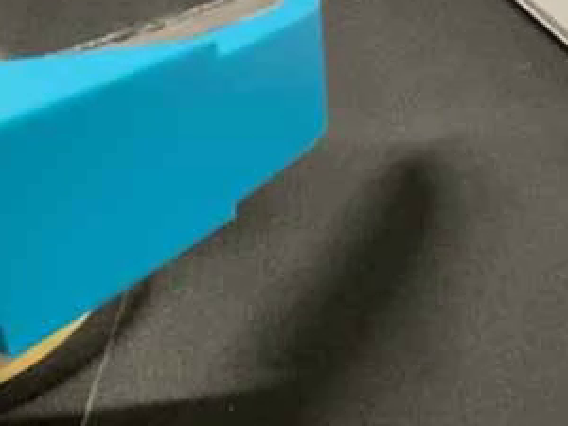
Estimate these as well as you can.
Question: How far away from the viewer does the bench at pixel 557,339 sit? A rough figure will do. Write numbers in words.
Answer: seventeen centimetres

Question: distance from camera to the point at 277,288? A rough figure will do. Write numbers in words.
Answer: twenty centimetres

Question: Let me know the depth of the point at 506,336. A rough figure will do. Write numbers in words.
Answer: eighteen centimetres

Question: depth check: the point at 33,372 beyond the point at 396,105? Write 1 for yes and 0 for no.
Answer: 0

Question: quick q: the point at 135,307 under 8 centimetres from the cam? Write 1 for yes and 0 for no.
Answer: 0

